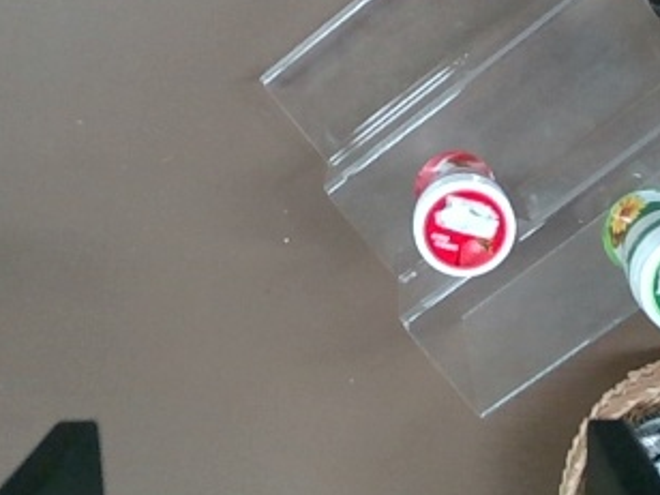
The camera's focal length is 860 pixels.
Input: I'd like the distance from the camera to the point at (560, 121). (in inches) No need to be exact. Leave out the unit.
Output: 23
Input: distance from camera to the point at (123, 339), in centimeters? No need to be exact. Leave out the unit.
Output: 65
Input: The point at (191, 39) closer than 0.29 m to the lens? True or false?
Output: false
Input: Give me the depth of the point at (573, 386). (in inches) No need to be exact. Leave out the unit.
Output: 25
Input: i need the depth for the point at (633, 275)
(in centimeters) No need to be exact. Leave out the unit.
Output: 39
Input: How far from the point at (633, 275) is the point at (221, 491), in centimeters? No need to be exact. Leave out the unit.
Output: 41
